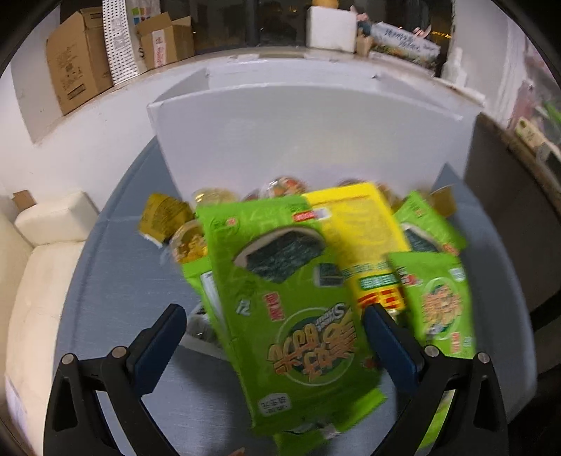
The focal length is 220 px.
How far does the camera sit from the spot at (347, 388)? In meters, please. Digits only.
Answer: 0.096
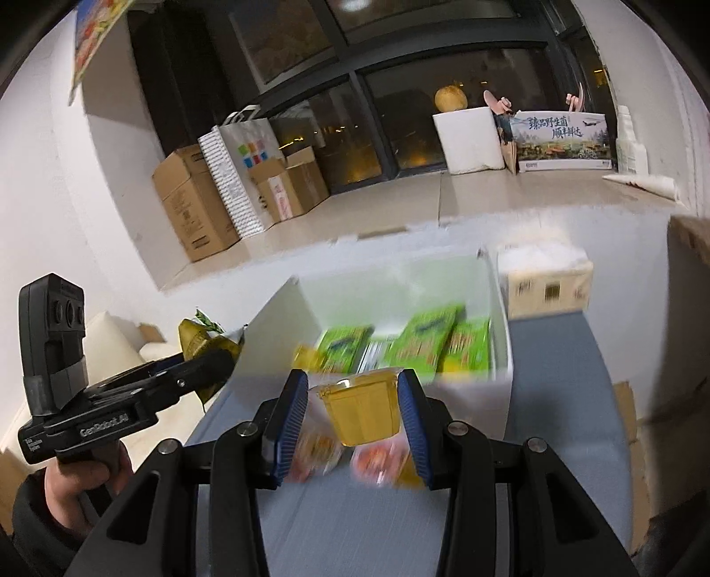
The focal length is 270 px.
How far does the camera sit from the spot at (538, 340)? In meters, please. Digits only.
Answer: 0.292
